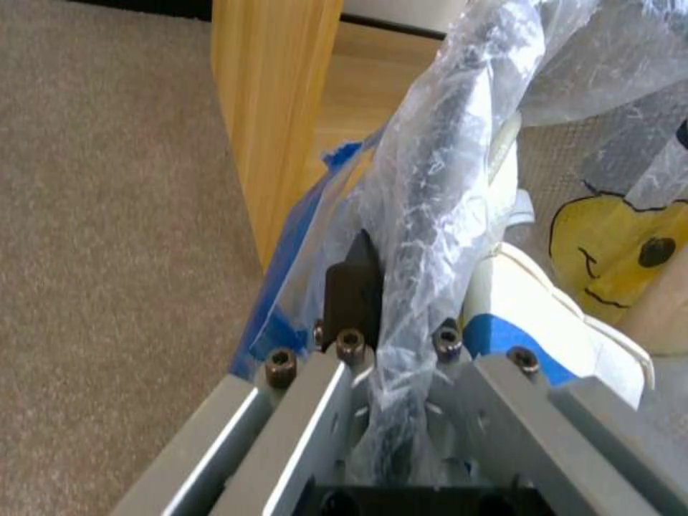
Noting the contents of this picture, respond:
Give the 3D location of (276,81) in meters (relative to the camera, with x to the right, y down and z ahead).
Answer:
(-0.069, -0.141, 0.364)

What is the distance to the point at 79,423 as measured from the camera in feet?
1.027

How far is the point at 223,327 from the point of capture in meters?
0.403

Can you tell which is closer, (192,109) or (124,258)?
(124,258)

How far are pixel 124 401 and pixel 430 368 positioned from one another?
34.0cm

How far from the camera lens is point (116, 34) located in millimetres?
596

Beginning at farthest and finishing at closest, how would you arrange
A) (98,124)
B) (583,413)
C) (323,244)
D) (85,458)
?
(98,124) > (85,458) > (323,244) > (583,413)

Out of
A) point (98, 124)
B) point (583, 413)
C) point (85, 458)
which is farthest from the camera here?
point (98, 124)

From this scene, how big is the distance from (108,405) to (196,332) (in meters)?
0.095

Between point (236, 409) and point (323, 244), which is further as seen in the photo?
point (323, 244)

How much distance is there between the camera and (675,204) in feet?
0.651

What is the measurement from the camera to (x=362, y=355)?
102 millimetres

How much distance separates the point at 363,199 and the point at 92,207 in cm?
42.9

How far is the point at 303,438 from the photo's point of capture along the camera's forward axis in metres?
0.072

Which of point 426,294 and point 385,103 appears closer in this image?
point 426,294

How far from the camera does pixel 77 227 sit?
1.329 feet

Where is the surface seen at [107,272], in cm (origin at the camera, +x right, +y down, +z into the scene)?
(-26.4, 1.0, 39.0)

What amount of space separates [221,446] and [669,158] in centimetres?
24.6

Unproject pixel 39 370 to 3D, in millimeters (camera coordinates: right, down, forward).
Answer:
(-284, 77, 323)

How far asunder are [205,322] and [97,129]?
28.4 cm

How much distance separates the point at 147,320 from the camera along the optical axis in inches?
14.85

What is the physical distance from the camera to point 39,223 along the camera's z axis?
1.286ft

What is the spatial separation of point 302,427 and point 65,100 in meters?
0.602
